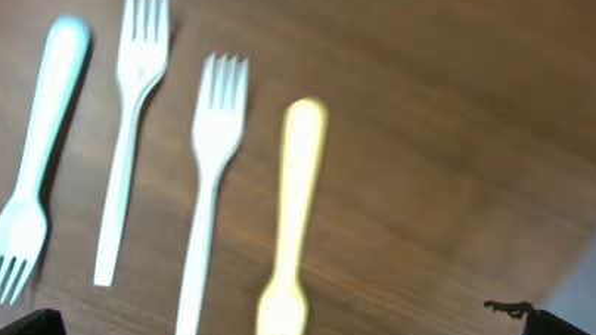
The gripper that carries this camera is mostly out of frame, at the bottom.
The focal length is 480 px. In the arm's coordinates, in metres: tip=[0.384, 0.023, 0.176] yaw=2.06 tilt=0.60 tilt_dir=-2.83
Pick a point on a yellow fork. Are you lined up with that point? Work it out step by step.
Yellow fork: at (283, 303)
Where the gripper would land if lowered vertically: (254, 263)
Gap right in the picture ~ 0.016 m
Gap up in the picture ~ -0.022 m
Picture right, in the arm's axes = (cos(yaw), sin(yaw)) = (cos(2.06), sin(2.06)) = (-0.470, 0.883)
Picture up, in the arm's axes = (-sin(yaw), cos(yaw)) = (-0.883, -0.470)
Move = gap right * picture right + gap up * picture up = 0.016 * (-0.470, 0.883) + (-0.022) * (-0.883, -0.470) = (0.012, 0.024) m
Target = tip + move = (0.384, 0.023) + (0.012, 0.024) = (0.396, 0.047) m
Distance to move = sqrt(0.012**2 + 0.024**2) = 0.027 m
Lined up (within 0.02 m)? 0.027 >= 0.02, so no
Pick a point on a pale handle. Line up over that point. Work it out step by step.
Pale handle: at (306, 115)
Where the gripper would land if lowered vertically: (254, 263)
Gap right in the picture ~ 0.028 m
Gap up in the picture ~ 0.087 m
Picture right, in the arm's axes = (cos(yaw), sin(yaw)) = (cos(2.06), sin(2.06)) = (-0.470, 0.883)
Picture up, in the arm's axes = (-sin(yaw), cos(yaw)) = (-0.883, -0.470)
Move = gap right * picture right + gap up * picture up = 0.028 * (-0.470, 0.883) + 0.087 * (-0.883, -0.470) = (-0.090, -0.016) m
Target = tip + move = (0.384, 0.023) + (-0.090, -0.016) = (0.294, 0.007) m
Distance to move = sqrt((-0.090)**2 + (-0.016)**2) = 0.091 m
Lined up to begin with (within 0.02 m)? 0.091 >= 0.02, so no
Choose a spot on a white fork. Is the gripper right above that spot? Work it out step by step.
White fork: at (224, 83)
Where the gripper would land if lowered vertically: (254, 263)
Gap right in the picture ~ -0.020 m
Gap up in the picture ~ 0.105 m
Picture right, in the arm's axes = (cos(yaw), sin(yaw)) = (cos(2.06), sin(2.06)) = (-0.470, 0.883)
Picture up, in the arm's axes = (-sin(yaw), cos(yaw)) = (-0.883, -0.470)
Move = gap right * picture right + gap up * picture up = -0.020 * (-0.470, 0.883) + 0.105 * (-0.883, -0.470) = (-0.083, -0.067) m
Target = tip + move = (0.384, 0.023) + (-0.083, -0.067) = (0.301, -0.044) m
Distance to move = sqrt((-0.083)**2 + (-0.067)**2) = 0.107 m
Lined up (within 0.02 m)? 0.107 >= 0.02, so no
